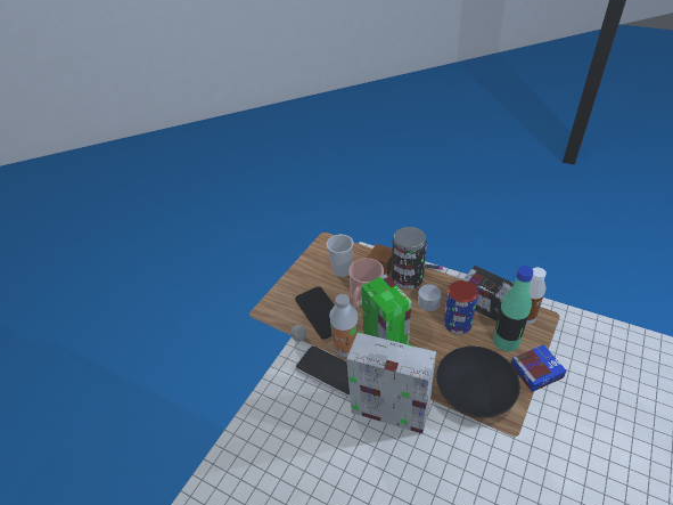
Q: What is the depth value of the phone at pixel (325, 369)?
A: Close to 110.7 centimeters.
Q: Distance of the box at pixel (386, 310) from the lens?
A: Roughly 101.7 centimeters.
Q: From where the camera stands, is the spot at pixel (252, 415) or the cup at pixel (341, 258) closer?
A: The spot at pixel (252, 415).
Q: how much further is the spot at pixel (516, 242) than the spot at pixel (367, 407) from the cam
A: It's 149.9 centimeters farther away.
Q: Is the spot at pixel (363, 360) nearer to the point the photo was taken from than the can at pixel (460, 307)?
A: yes
Q: Work out how far the spot at pixel (303, 491) is from the camera's viewpoint.
A: The depth is 92.6 centimeters.
Q: Estimate the camera's range to the spot at pixel (433, 317).
A: Somewhere near 120.3 centimeters.
